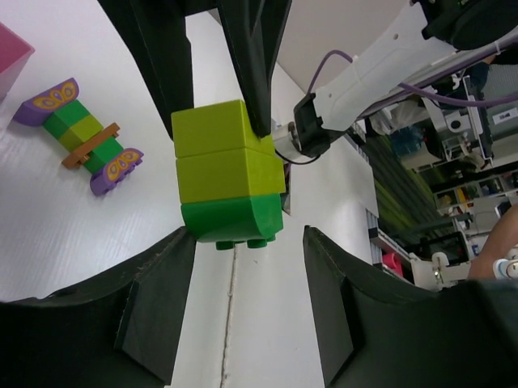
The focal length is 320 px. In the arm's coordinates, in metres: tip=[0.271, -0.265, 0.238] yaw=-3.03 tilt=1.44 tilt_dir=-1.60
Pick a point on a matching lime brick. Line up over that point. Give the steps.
Matching lime brick: pixel (213, 128)
Spot straight below the gripper: (247, 233)
Error right in the picture ~ -0.038 m
Error up in the picture ~ 0.027 m
Picture right, in the arm's axes = (cos(yaw), sin(yaw)) = (cos(-3.03), sin(-3.03)) = (-0.994, -0.111)
Picture up, in the arm's axes = (-sin(yaw), cos(yaw)) = (0.111, -0.994)
Move = error right * picture right + error up * picture up = -0.038 * (-0.994, -0.111) + 0.027 * (0.111, -0.994) = (0.041, -0.023) m
Goal = tip + move = (0.271, -0.265) + (0.041, -0.023) = (0.312, -0.288) m
Distance to move = sqrt(0.041**2 + (-0.023)**2) = 0.047 m
Lined up before the move (within 0.02 m)? 0.047 >= 0.02, so no
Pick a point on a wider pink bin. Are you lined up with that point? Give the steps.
Wider pink bin: pixel (14, 50)
Spot straight below the gripper: (247, 233)
Error right in the picture ~ -0.114 m
Error up in the picture ~ 0.176 m
Picture right, in the arm's axes = (cos(yaw), sin(yaw)) = (cos(-3.03), sin(-3.03)) = (-0.994, -0.111)
Picture up, in the arm's axes = (-sin(yaw), cos(yaw)) = (0.111, -0.994)
Move = error right * picture right + error up * picture up = -0.114 * (-0.994, -0.111) + 0.176 * (0.111, -0.994) = (0.133, -0.162) m
Goal = tip + move = (0.271, -0.265) + (0.133, -0.162) = (0.404, -0.427) m
Distance to move = sqrt(0.133**2 + (-0.162)**2) = 0.210 m
Lined up (within 0.02 m)? 0.210 >= 0.02, so no
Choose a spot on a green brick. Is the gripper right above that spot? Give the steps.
Green brick: pixel (110, 149)
Spot straight below the gripper: (247, 233)
Error right in the picture ~ -0.011 m
Error up in the picture ~ 0.152 m
Picture right, in the arm's axes = (cos(yaw), sin(yaw)) = (cos(-3.03), sin(-3.03)) = (-0.994, -0.111)
Picture up, in the arm's axes = (-sin(yaw), cos(yaw)) = (0.111, -0.994)
Move = error right * picture right + error up * picture up = -0.011 * (-0.994, -0.111) + 0.152 * (0.111, -0.994) = (0.028, -0.150) m
Goal = tip + move = (0.271, -0.265) + (0.028, -0.150) = (0.299, -0.415) m
Distance to move = sqrt(0.028**2 + (-0.150)**2) = 0.153 m
Lined up (within 0.02 m)? 0.153 >= 0.02, so no
